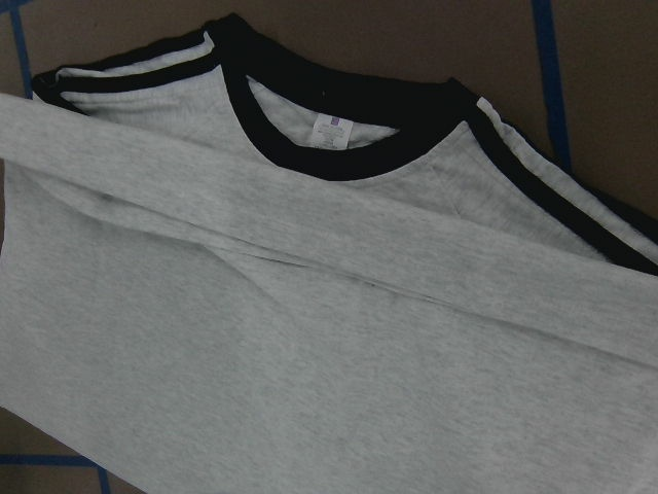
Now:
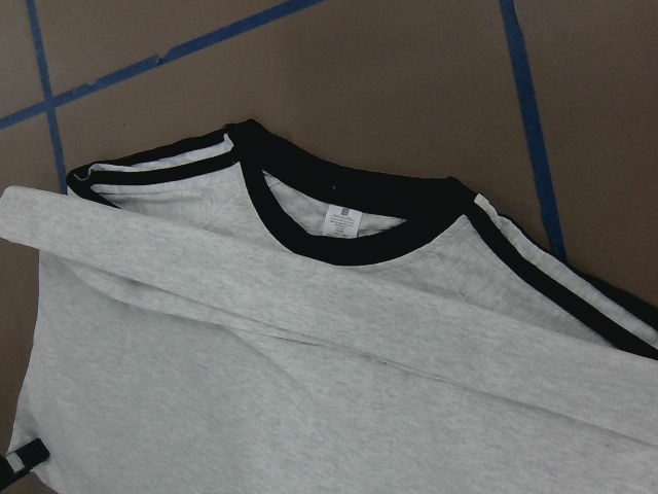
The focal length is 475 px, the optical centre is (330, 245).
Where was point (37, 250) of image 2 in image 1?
[2, 160]
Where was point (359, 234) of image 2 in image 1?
[349, 145]
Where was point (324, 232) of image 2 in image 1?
[312, 143]
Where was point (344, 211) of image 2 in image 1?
[334, 121]
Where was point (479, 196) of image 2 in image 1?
[482, 99]
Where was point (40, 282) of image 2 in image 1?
[6, 200]
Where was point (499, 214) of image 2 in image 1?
[502, 121]
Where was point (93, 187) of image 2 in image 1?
[61, 95]
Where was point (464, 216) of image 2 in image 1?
[464, 123]
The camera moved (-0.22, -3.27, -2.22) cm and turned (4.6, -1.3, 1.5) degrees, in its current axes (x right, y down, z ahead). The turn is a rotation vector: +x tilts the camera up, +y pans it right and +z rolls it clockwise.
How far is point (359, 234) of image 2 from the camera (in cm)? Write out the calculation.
Match in image 1: (349, 145)
Lens distortion: small
Corrected for the turn = (349, 145) rotated by (-4.6, 1.3, -1.5) degrees = (357, 184)
Parallax in y = 184 - 234 = -50 px
Pixels from centre = 184 - 245 = -61 px
Depth = (focal length * move down - pixels from centre * move ahead) / parallax = (475 * (-3.27) - (-61) * (-2.22)) / (-50) = (-1553.25 - 135.42) / (-50) = -1688.67 / (-50) = 33.8 cm
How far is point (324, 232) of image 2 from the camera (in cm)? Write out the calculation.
Match in image 1: (312, 143)
Lens distortion: small
Corrected for the turn = (312, 143) rotated by (-4.6, 1.3, -1.5) degrees = (321, 183)
Parallax in y = 183 - 232 = -49 px
Pixels from centre = 183 - 245 = -62 px
Depth = (focal length * move down - pixels from centre * move ahead) / parallax = (475 * (-3.27) - (-62) * (-2.22)) / (-49) = (-1553.25 - 137.64) / (-49) = -1690.89 / (-49) = 34.5 cm
